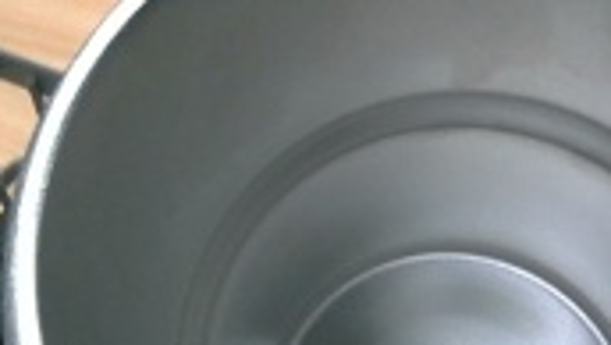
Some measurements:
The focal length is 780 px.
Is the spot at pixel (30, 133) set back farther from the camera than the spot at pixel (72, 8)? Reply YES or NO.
NO

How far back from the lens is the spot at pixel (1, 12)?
About 42.1 centimeters from the camera.

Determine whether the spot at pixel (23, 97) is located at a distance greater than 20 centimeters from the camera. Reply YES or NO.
YES

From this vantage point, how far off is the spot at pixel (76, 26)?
Maybe 40.6 centimeters.

